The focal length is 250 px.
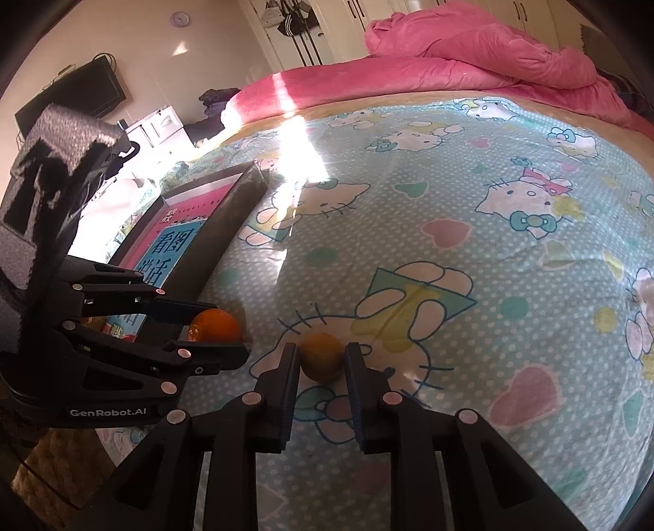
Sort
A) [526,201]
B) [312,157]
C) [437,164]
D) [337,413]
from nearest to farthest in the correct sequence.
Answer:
[337,413] < [526,201] < [437,164] < [312,157]

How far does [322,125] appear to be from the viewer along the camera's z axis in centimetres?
39.2

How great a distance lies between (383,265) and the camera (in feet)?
0.520

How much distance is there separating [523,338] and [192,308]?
0.658 ft

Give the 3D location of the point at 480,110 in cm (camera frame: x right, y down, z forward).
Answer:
(25.4, -28.6, 27.3)

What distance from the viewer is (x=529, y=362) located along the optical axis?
86 millimetres

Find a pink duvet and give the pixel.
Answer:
[470, 53]

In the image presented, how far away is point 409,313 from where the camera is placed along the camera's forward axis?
0.132 metres

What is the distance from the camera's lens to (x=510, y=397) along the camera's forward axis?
3.21 inches

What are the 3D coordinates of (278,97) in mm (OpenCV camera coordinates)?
(-142, -579, 603)

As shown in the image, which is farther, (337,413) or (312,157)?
(312,157)

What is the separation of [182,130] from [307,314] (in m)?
1.770

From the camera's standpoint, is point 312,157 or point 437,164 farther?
point 312,157

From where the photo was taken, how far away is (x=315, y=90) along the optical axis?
54.9 centimetres

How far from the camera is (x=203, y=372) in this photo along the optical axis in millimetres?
116

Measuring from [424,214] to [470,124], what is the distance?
0.228 m

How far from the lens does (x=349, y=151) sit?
0.287 m

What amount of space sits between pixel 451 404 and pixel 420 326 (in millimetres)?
45
